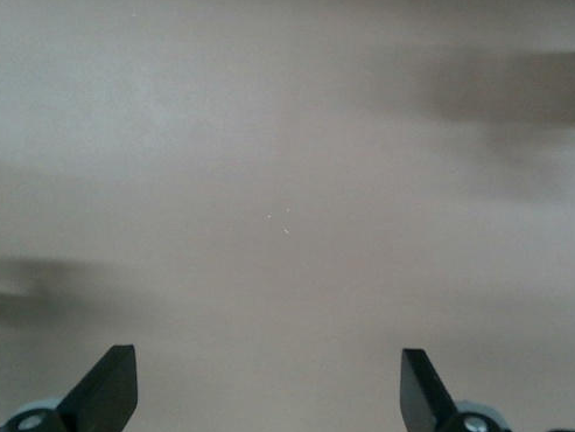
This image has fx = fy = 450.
In this picture, how far from the camera is pixel <166, 304> in inches? Just the number. Answer: 25.4
Is it more than 10 inches from the camera to pixel <561, 231>? Yes or no? Answer: yes
need distance pixel <237, 215> to pixel <166, 304>
(in inches) Just the number. Answer: 6.4
Where along the depth axis is pixel <258, 418>, counting from the camera in inches? Just the number. Answer: 25.5
what is distance of pixel <176, 431> to the camera
(in inches) Just the number. Answer: 26.0
